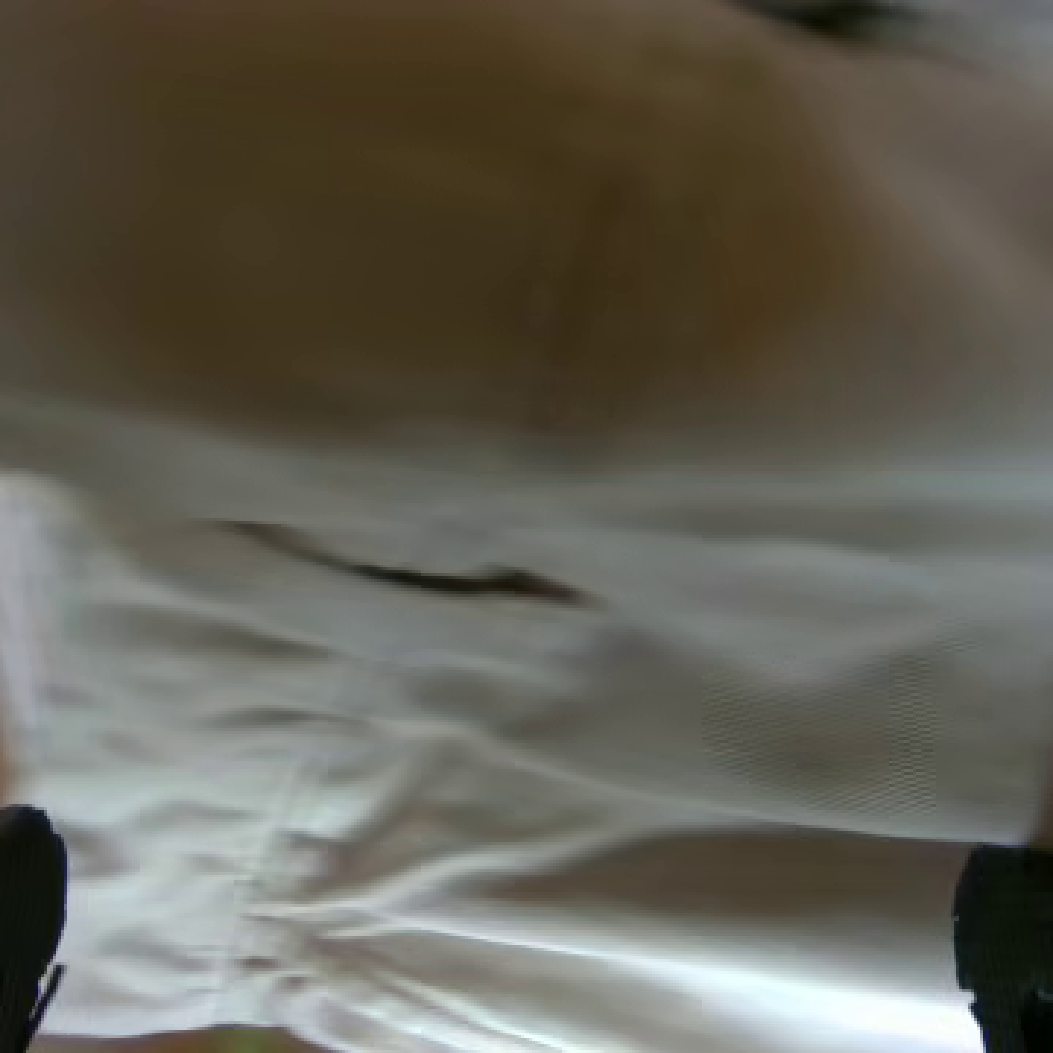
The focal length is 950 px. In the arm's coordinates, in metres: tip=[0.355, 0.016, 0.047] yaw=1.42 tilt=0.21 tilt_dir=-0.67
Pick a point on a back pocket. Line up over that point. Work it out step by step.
Back pocket: pixel (428, 574)
Spot straight below the gripper: (549, 555)
Error right in the image ≈ -0.018 m
Error up in the image ≈ -0.006 m
Image right, in the arm's axes = (cos(yaw), sin(yaw)) = (cos(1.42), sin(1.42)) = (0.150, 0.989)
Image up, in the arm's axes = (-sin(yaw), cos(yaw)) = (-0.989, 0.150)
Move = error right * image right + error up * image up = -0.018 * (0.150, 0.989) + (-0.006) * (-0.989, 0.150) = (0.003, -0.019) m
New position = tip + move = (0.355, 0.016) + (0.003, -0.019) = (0.358, -0.003) m
Length of the move = sqrt(0.003^2 + (-0.019)^2) = 0.019 m
Already lined up (within 0.02 m)? 0.019 < 0.02, so yes
